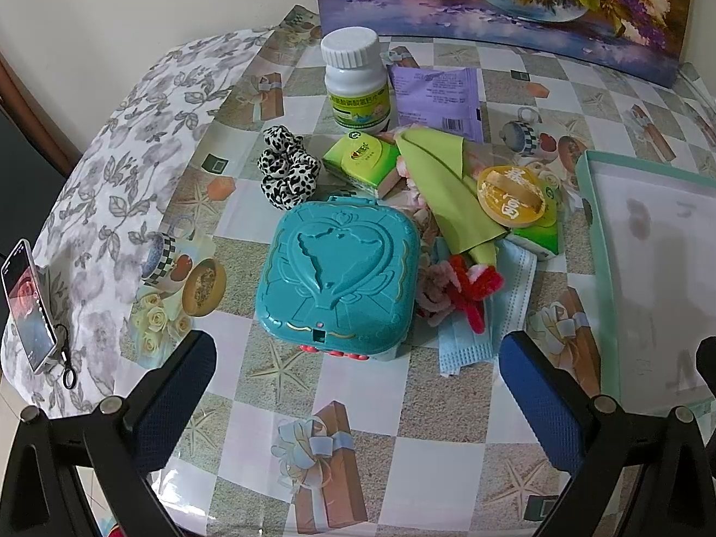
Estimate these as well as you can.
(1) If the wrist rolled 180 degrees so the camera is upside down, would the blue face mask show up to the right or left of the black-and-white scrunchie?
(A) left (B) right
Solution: (A) left
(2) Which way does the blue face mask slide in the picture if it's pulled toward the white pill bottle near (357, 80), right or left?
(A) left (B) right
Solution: (A) left
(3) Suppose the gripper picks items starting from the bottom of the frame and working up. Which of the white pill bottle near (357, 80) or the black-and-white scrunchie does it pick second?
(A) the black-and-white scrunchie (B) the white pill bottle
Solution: (B) the white pill bottle
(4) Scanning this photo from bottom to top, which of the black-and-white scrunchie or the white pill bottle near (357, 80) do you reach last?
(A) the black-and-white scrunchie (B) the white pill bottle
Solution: (B) the white pill bottle
